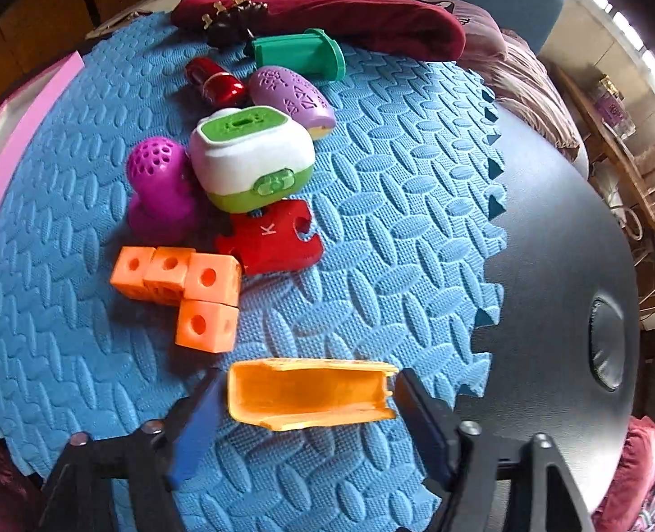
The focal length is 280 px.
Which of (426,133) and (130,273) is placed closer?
(130,273)

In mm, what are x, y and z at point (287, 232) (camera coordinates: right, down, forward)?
(-18, -15, 125)

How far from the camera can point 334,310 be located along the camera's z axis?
0.441 ft

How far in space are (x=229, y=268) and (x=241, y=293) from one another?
24 millimetres

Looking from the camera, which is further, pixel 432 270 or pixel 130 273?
pixel 432 270

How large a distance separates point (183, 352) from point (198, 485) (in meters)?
0.071

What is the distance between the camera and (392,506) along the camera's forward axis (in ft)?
0.342

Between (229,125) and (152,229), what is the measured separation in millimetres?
70

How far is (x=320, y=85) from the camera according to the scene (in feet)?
0.623

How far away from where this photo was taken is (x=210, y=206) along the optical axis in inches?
5.45

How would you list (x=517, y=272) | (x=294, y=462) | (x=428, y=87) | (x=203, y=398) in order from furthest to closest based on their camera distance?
1. (x=428, y=87)
2. (x=517, y=272)
3. (x=294, y=462)
4. (x=203, y=398)

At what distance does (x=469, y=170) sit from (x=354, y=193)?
105 mm

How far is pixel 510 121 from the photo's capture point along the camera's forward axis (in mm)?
246

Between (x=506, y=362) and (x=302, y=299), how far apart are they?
0.137 meters

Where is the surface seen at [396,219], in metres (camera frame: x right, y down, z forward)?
(0.040, -0.028, 0.158)

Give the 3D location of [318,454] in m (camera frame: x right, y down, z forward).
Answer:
(-0.003, 0.090, 0.111)

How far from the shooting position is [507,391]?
0.138 metres

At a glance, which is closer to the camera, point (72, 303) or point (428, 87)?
point (72, 303)

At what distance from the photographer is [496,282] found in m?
0.160

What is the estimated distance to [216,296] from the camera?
10.4cm

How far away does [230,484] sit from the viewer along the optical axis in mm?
98

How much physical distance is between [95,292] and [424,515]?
23.3 centimetres

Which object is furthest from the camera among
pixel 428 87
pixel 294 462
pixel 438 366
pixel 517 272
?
pixel 428 87
